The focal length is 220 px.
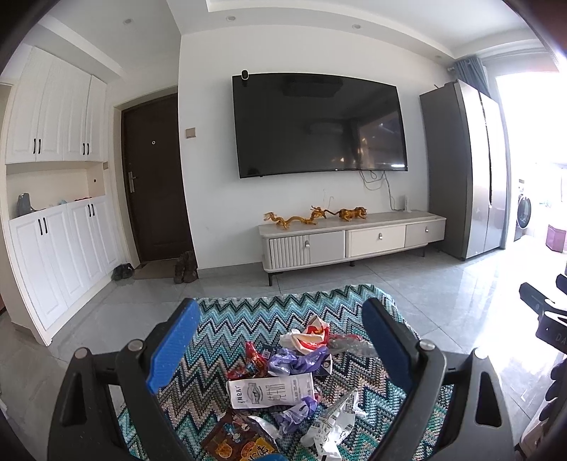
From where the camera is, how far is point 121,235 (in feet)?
6.894

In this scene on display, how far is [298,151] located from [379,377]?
64.11 inches

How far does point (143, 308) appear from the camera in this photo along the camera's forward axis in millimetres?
1415

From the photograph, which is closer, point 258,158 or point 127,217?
point 258,158

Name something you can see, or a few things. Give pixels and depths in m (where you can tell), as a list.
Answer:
- red-and-white wrapper [312,332]
- low TV cabinet [351,239]: 1.633 m
- zigzag-patterned cloth [248,319]: 0.524 m
- dark door [156,177]: 2.151 m
- white printed carton [271,388]: 0.276 m
- brown snack bag [237,443]

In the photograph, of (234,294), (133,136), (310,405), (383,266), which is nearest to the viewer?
(310,405)

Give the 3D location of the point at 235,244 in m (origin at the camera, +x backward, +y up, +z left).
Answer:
(-1.823, -0.046, 0.385)

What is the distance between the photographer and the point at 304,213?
1815mm

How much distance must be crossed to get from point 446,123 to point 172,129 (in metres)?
2.904

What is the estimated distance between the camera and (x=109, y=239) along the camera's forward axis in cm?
190.3

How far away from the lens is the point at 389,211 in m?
1.939

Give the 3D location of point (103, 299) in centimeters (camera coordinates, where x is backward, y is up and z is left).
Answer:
(-150.6, -57.7, 169.2)

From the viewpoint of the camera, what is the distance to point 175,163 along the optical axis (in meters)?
2.133

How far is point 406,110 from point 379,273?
66.79 inches

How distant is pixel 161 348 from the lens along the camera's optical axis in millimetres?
73

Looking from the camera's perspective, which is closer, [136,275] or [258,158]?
[258,158]

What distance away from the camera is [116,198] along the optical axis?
78.11 inches

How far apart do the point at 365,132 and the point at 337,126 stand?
0.888 ft
